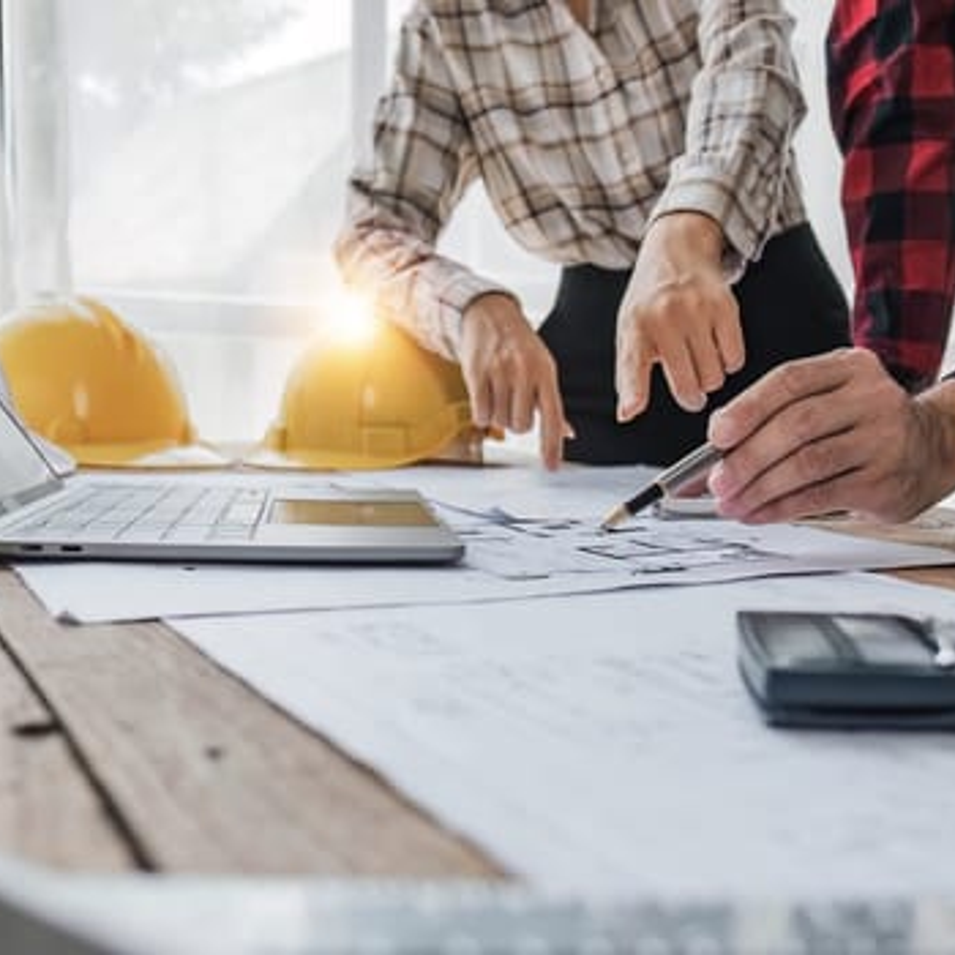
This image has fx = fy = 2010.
As the crow flies, the blueprint at pixel [500, 557] to the laptop keyboard at pixel [145, 514] is 0.27 m.
